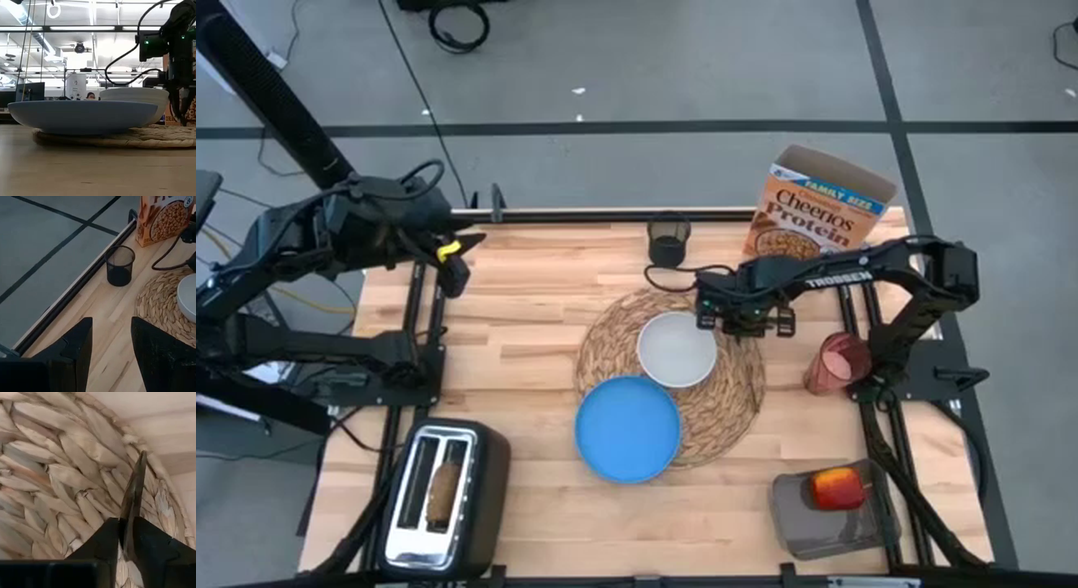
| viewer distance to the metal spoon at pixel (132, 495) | 4.2in |
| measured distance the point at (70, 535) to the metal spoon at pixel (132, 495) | 2.4in |
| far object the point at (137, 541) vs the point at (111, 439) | the point at (111, 439) |
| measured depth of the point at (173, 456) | 4.8in |
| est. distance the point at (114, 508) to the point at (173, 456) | 2.2in |
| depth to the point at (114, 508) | 5.1in |
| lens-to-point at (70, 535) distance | 5.5in |
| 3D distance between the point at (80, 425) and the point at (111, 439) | 0.9in |
